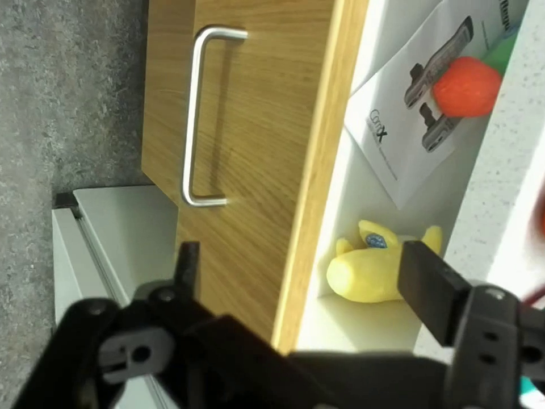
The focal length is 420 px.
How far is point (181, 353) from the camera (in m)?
0.101
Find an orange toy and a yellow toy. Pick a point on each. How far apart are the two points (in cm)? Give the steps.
Orange toy: pixel (468, 86), depth ≈ 36.6 cm
Yellow toy: pixel (364, 267), depth ≈ 36.6 cm
Difference across the image ≈ 18.4 cm
Depth difference = 36.6 - 36.6 = 0.0 cm
Straight-line distance = sqrt(difference across the image^2 + depth difference^2) = sqrt(18.4^2 + 0.0^2) = 18.4 cm
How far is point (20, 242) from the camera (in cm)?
98.6
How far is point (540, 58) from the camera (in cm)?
20.9
